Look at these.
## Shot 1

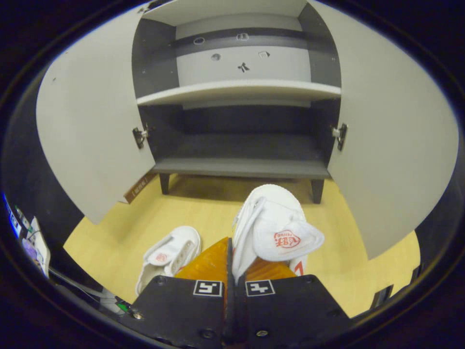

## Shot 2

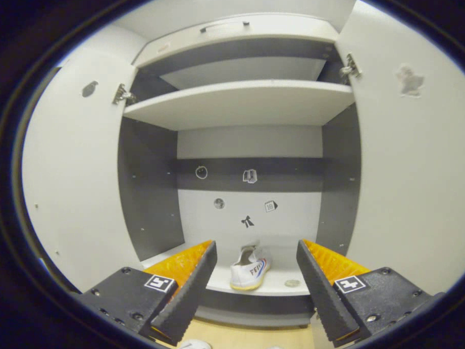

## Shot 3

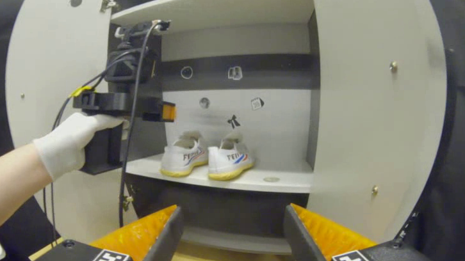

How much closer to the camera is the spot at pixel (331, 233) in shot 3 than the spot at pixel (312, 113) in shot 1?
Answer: 0.330 metres
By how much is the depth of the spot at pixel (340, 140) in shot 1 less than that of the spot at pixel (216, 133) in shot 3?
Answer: 0.426 metres
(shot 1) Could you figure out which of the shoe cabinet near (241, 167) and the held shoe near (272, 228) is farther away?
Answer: the shoe cabinet
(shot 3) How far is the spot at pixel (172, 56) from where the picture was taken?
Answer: 0.628 metres
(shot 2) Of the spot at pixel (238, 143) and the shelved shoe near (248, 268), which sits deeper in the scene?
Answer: the spot at pixel (238, 143)
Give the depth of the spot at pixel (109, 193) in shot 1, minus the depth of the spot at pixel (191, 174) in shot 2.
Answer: -0.289 metres
